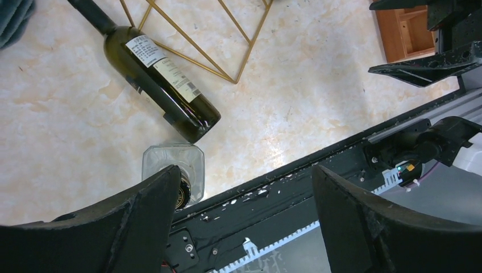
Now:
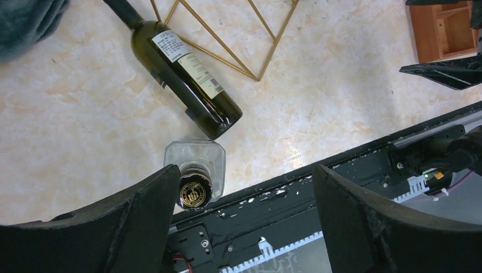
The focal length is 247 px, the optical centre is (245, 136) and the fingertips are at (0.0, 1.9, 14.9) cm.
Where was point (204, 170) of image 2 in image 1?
[184, 174]
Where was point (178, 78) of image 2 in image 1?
[155, 83]
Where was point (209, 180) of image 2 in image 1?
[188, 183]
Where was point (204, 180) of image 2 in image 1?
[184, 182]
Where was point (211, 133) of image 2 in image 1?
[190, 137]
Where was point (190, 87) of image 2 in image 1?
[167, 92]
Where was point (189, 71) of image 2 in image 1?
[165, 75]
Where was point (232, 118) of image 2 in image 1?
[211, 120]
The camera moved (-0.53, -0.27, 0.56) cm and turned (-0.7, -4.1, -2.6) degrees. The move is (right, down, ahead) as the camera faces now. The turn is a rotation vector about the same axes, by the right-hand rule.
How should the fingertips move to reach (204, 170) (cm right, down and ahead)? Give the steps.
Same point in image 1: (184, 174)
Lens distortion: small
With the camera's turn undone = (184, 174) rotated by (0.7, 4.1, 2.6) degrees = (201, 168)
Shift in x = 201 - 204 = -3 px, too small to triangulate
Depth by eye ~ 20.5 cm
Right of the camera = (x - centre x) * depth / focal length = (204 - 245) * 20.5 / 247 = -3.4 cm
Down from the camera = (y - centre y) * depth / focal length = (170 - 136) * 20.5 / 247 = 2.8 cm
Offset = (right, down, depth) - fingertips = (-3.4, 2.8, 20.5) - (0.0, 1.9, 14.9) = (-3.4, 0.9, 5.6) cm
Between the fingers? no
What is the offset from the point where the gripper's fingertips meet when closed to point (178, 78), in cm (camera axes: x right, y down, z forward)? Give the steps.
Same point in image 1: (155, 83)
Lens distortion: small
With the camera's turn undone = (155, 83) rotated by (0.7, 4.1, 2.6) degrees = (177, 78)
Shift in x = 177 - 178 = -1 px, too small to triangulate
Depth by eye ~ 37.2 cm
Right of the camera = (x - centre x) * depth / focal length = (178 - 245) * 37.2 / 247 = -10.1 cm
Down from the camera = (y - centre y) * depth / focal length = (78 - 136) * 37.2 / 247 = -8.7 cm
Offset = (right, down, depth) - fingertips = (-10.1, -8.7, 37.2) - (0.0, 1.9, 14.9) = (-10.1, -10.6, 22.3) cm
Between the fingers? no
